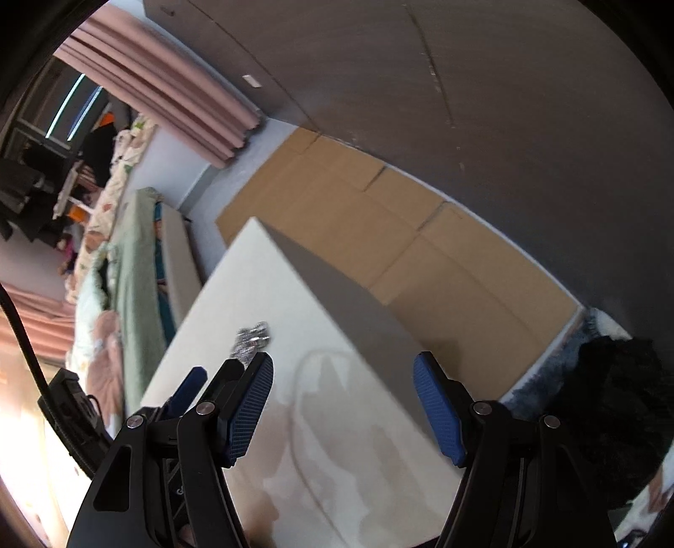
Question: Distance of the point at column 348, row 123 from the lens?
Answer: It's 27.7 in away.

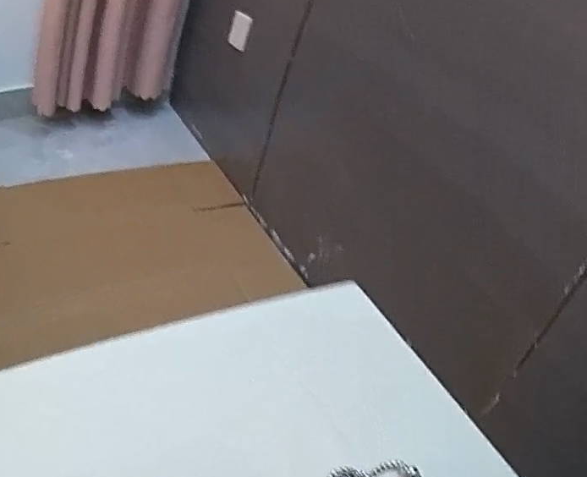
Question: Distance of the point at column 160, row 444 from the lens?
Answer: It's 8.5 in away.

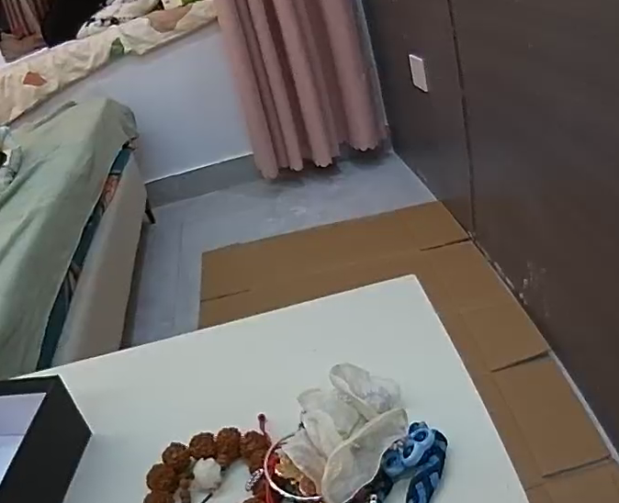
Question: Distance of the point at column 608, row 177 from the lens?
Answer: It's 27.2 in away.

